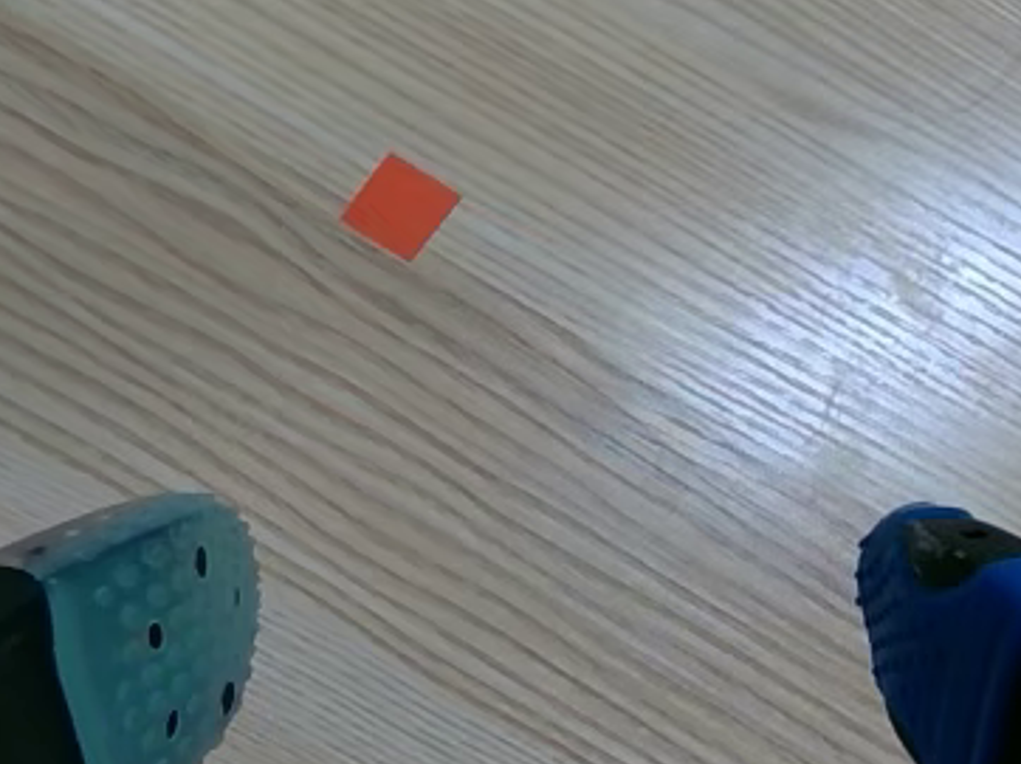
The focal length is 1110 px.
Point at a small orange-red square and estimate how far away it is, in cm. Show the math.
Position in the image: (401, 207)
Edge pixels: (376, 244), (423, 174)
Size in pixels = √((423 - 376)² + (244 - 174)²) = 84 px
Actual size ≈ 2.0 cm
Depth = focal length · actual size / size in pixels = 1110 · 2.0 / 84 = 26.4 cm
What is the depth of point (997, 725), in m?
0.10
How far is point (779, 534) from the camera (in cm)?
25.5
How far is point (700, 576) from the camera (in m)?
0.25
